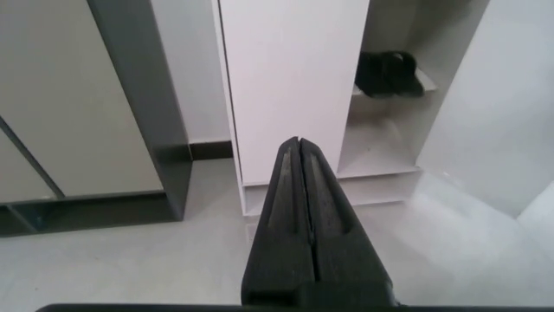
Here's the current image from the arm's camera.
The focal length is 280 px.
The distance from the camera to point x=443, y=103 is 656 mm.
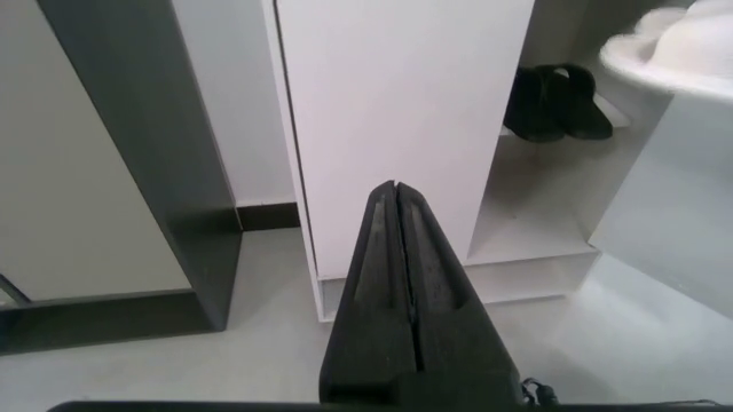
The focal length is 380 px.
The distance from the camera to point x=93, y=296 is 584 mm.
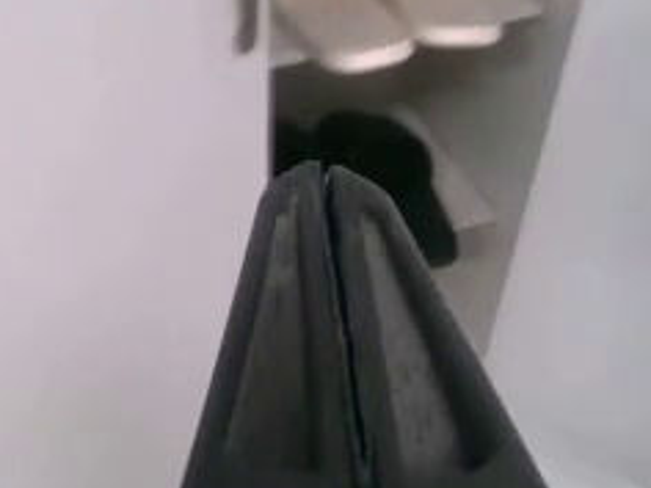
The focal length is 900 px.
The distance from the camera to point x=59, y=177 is 541 mm.
